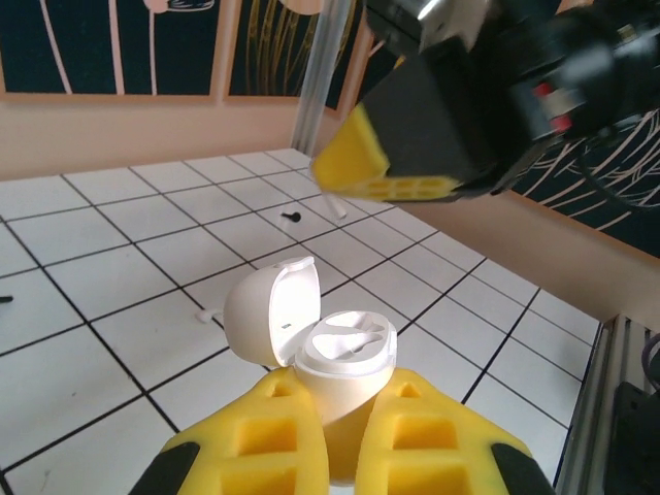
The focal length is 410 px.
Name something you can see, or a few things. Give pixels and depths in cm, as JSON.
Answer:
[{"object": "open charging case", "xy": [332, 351], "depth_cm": 9.0}]

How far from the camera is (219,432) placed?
6.4 centimetres

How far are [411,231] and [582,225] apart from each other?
28.5cm

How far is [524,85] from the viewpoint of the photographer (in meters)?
0.151

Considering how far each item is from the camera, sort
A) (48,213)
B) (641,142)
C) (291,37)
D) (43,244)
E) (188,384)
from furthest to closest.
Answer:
1. (291,37)
2. (641,142)
3. (48,213)
4. (43,244)
5. (188,384)

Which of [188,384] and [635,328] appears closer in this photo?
[188,384]

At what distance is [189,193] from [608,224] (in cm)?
68.2

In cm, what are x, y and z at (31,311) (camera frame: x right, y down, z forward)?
(-27.4, 5.7, 37.3)

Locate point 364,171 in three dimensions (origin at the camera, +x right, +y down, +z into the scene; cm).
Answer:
(1.6, -3.4, 18.0)

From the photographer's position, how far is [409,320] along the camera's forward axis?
0.518m

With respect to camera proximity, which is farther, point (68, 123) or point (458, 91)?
point (68, 123)

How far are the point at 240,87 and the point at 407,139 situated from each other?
0.685 metres

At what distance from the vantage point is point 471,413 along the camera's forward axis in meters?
0.071

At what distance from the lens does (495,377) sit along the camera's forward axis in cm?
46.7

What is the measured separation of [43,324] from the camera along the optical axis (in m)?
0.366

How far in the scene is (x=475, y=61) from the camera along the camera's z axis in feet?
0.582

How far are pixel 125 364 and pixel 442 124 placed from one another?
328 mm

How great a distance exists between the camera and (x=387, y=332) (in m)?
0.093
